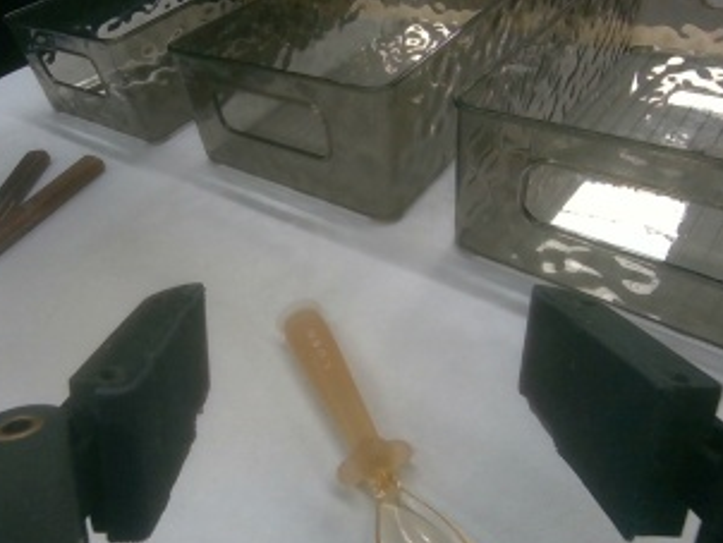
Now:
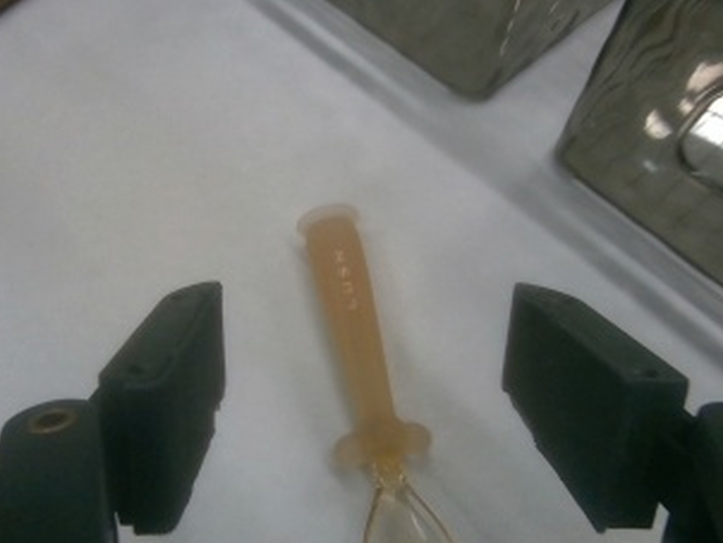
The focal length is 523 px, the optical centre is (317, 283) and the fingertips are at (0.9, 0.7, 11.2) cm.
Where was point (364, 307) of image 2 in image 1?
[338, 365]
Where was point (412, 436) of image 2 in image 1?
[397, 449]
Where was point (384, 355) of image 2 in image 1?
[361, 396]
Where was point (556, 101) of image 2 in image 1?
[448, 210]
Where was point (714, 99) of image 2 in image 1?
[531, 175]
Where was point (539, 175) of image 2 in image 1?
[449, 258]
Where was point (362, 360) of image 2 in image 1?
[344, 402]
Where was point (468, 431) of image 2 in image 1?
[442, 442]
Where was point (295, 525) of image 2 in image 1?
out of view
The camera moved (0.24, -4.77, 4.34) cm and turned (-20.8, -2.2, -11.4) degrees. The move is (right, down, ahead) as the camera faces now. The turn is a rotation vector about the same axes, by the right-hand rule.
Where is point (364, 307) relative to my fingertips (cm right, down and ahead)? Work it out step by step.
Same point in image 1: (338, 365)
Lens distortion: small
Without the rotation = (338, 365) rotated by (20.8, 2.2, 11.4) degrees = (361, 179)
Parallax in y = 179 - 307 = -128 px
Pixels from centre = 179 - 283 = -104 px
Depth = (focal length * move down - pixels from centre * move ahead) / parallax = (523 * (-4.77) - (-104) * 4.34) / (-128) = (-2494.71 - (-451.36)) / (-128) = -2043.35 / (-128) = 16.0 cm
Right of the camera = (x - centre x) * depth / focal length = (364 - 317) * 16.0 / 523 = 1.4 cm
Down from the camera = (y - centre y) * depth / focal length = (307 - 283) * 16.0 / 523 = 0.7 cm
Offset = (right, down, depth) - fingertips = (1.4, 0.7, 16.0) - (0.9, 0.7, 11.2) = (0.5, 0.0, 4.8) cm
Between the fingers? no
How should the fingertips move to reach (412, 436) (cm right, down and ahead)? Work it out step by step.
Same point in image 1: (397, 449)
Lens distortion: small
Without the rotation = (397, 449) rotated by (20.8, 2.2, 11.4) degrees = (399, 269)
Parallax in y = 269 - 436 = -167 px
Pixels from centre = 269 - 283 = -14 px
Depth = (focal length * move down - pixels from centre * move ahead) / parallax = (523 * (-4.77) - (-14) * 4.34) / (-167) = (-2494.71 - (-60.76)) / (-167) = -2433.95 / (-167) = 14.6 cm
Right of the camera = (x - centre x) * depth / focal length = (412 - 317) * 14.6 / 523 = 2.7 cm
Down from the camera = (y - centre y) * depth / focal length = (436 - 283) * 14.6 / 523 = 4.3 cm
Offset = (right, down, depth) - fingertips = (2.7, 4.3, 14.6) - (0.9, 0.7, 11.2) = (1.8, 3.6, 3.4) cm
Between the fingers? no
